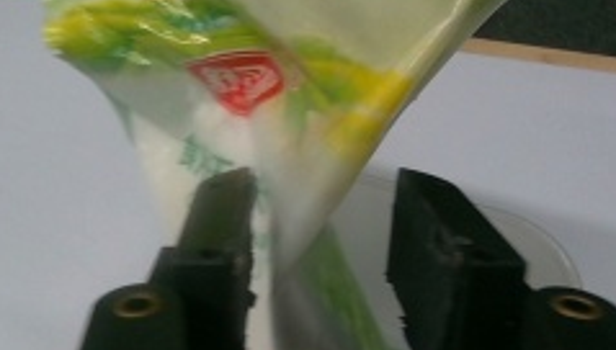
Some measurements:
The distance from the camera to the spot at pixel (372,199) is 29.3 cm.
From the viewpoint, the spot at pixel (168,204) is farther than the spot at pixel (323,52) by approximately 8.9 cm.
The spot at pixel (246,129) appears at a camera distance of 12.9 cm.
